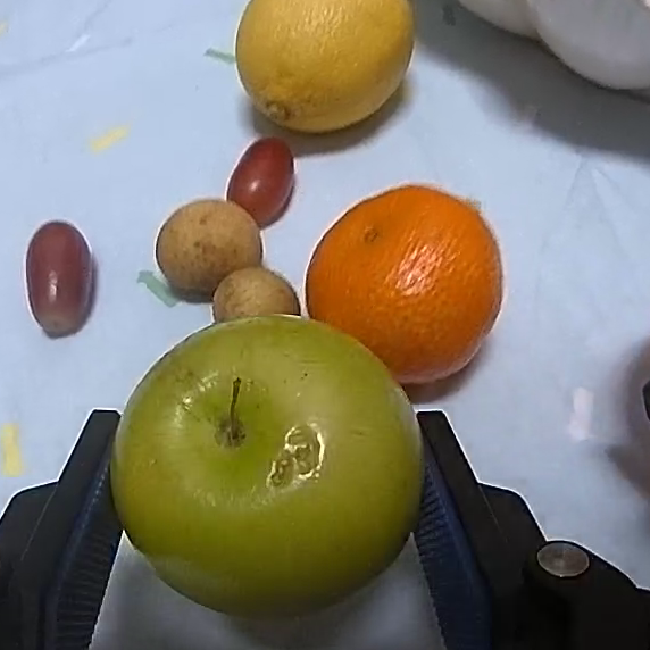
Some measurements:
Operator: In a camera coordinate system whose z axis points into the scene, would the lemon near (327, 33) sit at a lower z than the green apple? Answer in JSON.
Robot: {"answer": "no"}
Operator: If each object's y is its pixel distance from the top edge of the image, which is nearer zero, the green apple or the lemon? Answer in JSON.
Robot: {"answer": "the lemon"}
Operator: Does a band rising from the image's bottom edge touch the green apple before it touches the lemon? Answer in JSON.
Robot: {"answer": "yes"}
